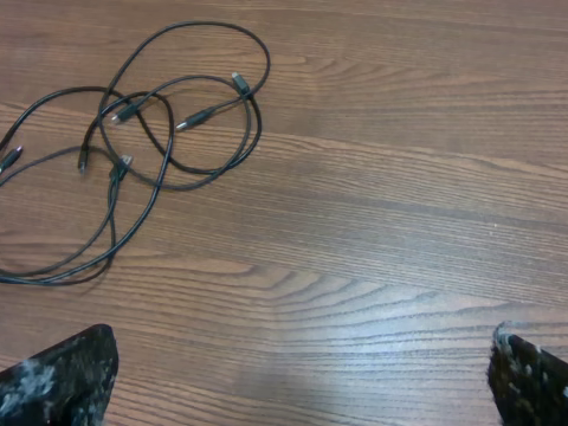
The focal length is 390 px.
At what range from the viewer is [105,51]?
530mm

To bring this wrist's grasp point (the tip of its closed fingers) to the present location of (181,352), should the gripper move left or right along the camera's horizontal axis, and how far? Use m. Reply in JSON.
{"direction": "left", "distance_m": 0.100}

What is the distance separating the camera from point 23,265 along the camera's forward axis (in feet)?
1.355

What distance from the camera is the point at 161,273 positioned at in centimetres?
39.7

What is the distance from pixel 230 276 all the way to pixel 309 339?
100mm

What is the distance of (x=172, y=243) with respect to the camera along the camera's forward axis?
41.0 centimetres

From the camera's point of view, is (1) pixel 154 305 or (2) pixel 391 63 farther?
(2) pixel 391 63

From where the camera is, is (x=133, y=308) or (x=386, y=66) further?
(x=386, y=66)

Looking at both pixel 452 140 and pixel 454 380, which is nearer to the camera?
pixel 454 380

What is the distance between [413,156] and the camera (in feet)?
1.407

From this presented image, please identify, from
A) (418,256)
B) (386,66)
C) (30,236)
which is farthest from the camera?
(386,66)

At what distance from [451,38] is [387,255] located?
320 mm

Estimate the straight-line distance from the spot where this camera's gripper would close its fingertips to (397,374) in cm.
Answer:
28.7

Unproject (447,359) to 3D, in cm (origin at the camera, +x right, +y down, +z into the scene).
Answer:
(15.1, 13.4, 34.2)

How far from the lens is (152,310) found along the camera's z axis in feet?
1.258

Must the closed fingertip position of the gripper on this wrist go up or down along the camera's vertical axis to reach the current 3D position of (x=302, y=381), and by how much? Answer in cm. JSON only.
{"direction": "down", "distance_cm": 11.9}

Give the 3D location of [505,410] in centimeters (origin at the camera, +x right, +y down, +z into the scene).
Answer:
(5.2, 4.6, 8.5)

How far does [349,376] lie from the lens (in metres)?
0.344

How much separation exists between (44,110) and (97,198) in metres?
0.155

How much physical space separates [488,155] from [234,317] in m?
0.329

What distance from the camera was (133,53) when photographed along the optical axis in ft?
1.714

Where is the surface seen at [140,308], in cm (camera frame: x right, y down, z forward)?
(-14.0, 9.3, 38.5)

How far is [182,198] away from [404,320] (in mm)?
264

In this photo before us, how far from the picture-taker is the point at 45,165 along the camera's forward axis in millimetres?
461

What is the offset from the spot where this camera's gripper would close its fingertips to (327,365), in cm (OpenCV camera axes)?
(3.5, 10.6, 25.5)

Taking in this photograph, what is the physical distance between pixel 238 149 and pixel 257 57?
146 mm

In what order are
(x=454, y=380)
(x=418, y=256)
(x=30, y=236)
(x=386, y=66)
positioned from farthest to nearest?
(x=386, y=66), (x=30, y=236), (x=418, y=256), (x=454, y=380)
